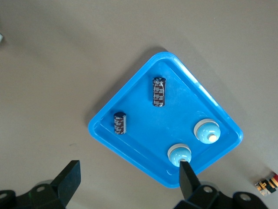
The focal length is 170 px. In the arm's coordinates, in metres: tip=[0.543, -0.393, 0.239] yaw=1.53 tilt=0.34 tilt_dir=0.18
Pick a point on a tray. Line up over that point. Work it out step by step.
Tray: at (143, 130)
Going straight down, the gripper lands at: (127, 94)
Error right in the image ≈ 0.037 m
Error up in the image ≈ -0.114 m
Image right, in the arm's axes = (cos(yaw), sin(yaw)) = (cos(1.53), sin(1.53)) = (0.041, 0.999)
Image up, in the arm's axes = (-sin(yaw), cos(yaw)) = (-0.999, 0.041)
Move = error right × image right + error up × image up = 0.037 × (0.041, 0.999) + (-0.114) × (-0.999, 0.041) = (0.115, 0.032) m
New position = tip + move = (0.543, -0.393) + (0.115, 0.032) = (0.658, -0.361) m
Distance to move = √(0.115² + 0.032²) = 0.119 m
Lined up before moving (within 0.02 m)? 0.119 ≥ 0.02, so no
